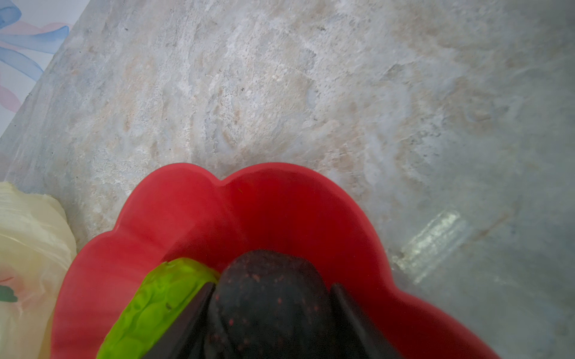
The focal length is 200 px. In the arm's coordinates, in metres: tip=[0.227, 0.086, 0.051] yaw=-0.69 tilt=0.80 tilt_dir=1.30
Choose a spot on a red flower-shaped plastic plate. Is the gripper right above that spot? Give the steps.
Red flower-shaped plastic plate: pixel (249, 211)
Spot straight below the gripper: (277, 294)
Gap right in the picture ≈ -0.021 m
Gap up in the picture ≈ 0.037 m
Picture right, in the arm's axes = (cos(yaw), sin(yaw)) = (cos(-0.69), sin(-0.69)) = (0.771, -0.637)
Picture up, in the arm's axes = (-sin(yaw), cos(yaw)) = (0.637, 0.771)
Move = gap right × picture right + gap up × picture up = -0.021 × (0.771, -0.637) + 0.037 × (0.637, 0.771) = (0.007, 0.042) m
Goal = tip + move = (0.227, 0.086) + (0.007, 0.042) = (0.234, 0.128) m
Length of the move = √(0.007² + 0.042²) = 0.043 m
Lined up (within 0.02 m)? 0.043 ≥ 0.02, so no
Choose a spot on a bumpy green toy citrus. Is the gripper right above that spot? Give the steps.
Bumpy green toy citrus: pixel (155, 310)
Spot straight below the gripper: (277, 294)
Gap right in the picture ≈ -0.055 m
Gap up in the picture ≈ -0.008 m
Picture right, in the arm's axes = (cos(yaw), sin(yaw)) = (cos(-0.69), sin(-0.69)) = (0.771, -0.637)
Picture up, in the arm's axes = (-sin(yaw), cos(yaw)) = (0.637, 0.771)
Move = gap right × picture right + gap up × picture up = -0.055 × (0.771, -0.637) + (-0.008) × (0.637, 0.771) = (-0.048, 0.029) m
Goal = tip + move = (0.227, 0.086) + (-0.048, 0.029) = (0.179, 0.115) m
Length of the move = √((-0.048)² + 0.029²) = 0.056 m
Lined up (within 0.02 m)? 0.056 ≥ 0.02, so no
